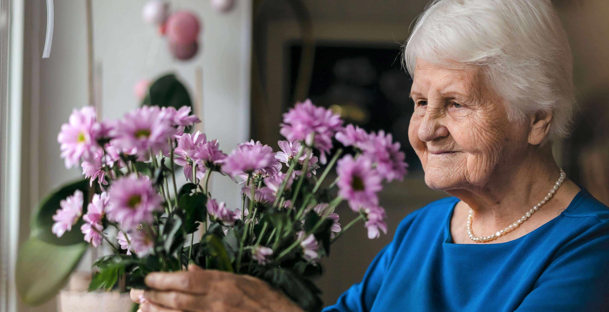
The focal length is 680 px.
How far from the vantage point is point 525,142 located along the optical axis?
2.85 ft

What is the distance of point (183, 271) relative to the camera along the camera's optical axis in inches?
23.2

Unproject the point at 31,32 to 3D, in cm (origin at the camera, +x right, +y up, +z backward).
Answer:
(-41, 19, -107)

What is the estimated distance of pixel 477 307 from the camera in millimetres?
839

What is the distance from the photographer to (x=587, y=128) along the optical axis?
1143 millimetres

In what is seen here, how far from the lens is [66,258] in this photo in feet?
4.02

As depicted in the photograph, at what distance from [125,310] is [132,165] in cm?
75

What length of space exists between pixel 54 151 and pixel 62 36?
0.24 metres

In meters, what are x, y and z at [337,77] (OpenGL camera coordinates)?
(0.07, 0.16, -1.41)

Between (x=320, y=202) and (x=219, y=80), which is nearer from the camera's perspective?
(x=320, y=202)

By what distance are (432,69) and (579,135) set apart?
0.43 metres

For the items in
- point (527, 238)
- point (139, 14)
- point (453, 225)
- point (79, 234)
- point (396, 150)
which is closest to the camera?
point (396, 150)

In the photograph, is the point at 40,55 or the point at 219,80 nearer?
the point at 40,55

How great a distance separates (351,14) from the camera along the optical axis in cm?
141

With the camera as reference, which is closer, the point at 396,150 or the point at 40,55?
the point at 396,150

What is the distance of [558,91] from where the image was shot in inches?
33.5

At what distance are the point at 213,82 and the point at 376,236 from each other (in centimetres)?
99

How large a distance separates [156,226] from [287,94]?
2.91ft

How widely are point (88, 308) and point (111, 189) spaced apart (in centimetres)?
78

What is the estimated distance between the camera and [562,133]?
0.89 metres

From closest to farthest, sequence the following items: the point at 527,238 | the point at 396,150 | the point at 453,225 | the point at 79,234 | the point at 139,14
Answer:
the point at 396,150
the point at 527,238
the point at 453,225
the point at 79,234
the point at 139,14

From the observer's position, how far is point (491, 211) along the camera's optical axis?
91 cm

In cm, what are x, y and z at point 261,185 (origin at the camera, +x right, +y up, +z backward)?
(-4, -3, -67)
